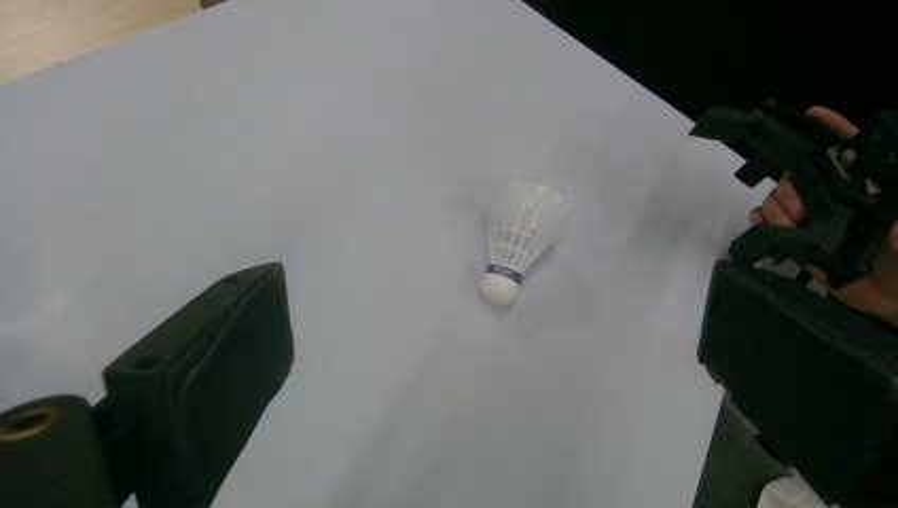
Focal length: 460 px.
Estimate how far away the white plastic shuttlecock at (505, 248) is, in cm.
30.1
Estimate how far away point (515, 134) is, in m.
0.40
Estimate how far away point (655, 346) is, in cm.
33.6
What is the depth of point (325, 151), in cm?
33.0
